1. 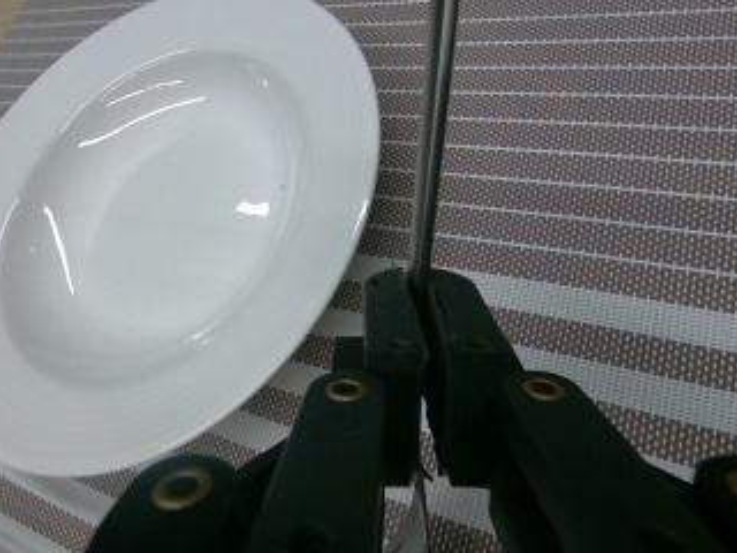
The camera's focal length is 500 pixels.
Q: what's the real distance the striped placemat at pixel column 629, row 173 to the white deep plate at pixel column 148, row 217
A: 19.6 centimetres.
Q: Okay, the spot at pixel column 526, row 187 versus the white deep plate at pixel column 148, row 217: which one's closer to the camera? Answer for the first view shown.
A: The spot at pixel column 526, row 187.
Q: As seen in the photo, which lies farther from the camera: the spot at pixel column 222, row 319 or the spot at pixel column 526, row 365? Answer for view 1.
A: The spot at pixel column 222, row 319.
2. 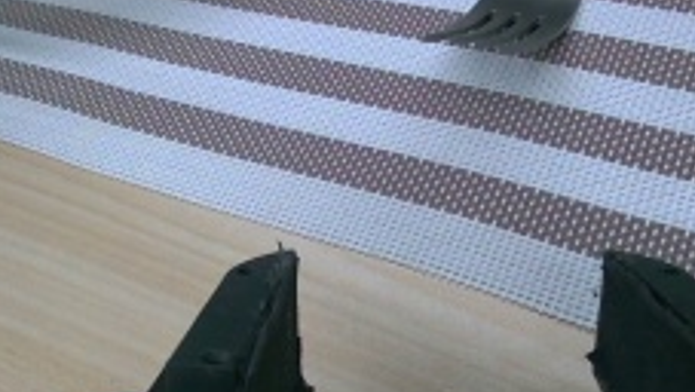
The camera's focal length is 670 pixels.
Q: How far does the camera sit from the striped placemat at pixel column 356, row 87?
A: 16.8 centimetres.
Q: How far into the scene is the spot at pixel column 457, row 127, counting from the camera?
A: 15.4 centimetres.
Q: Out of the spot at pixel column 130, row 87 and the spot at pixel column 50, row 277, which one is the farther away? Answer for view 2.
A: The spot at pixel column 130, row 87.
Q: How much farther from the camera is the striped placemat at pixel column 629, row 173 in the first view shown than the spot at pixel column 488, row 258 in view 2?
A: 3.5 centimetres.
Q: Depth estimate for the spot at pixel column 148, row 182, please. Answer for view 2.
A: 16.8 centimetres.
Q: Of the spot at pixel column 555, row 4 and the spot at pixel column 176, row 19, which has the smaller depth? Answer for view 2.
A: The spot at pixel column 555, row 4.
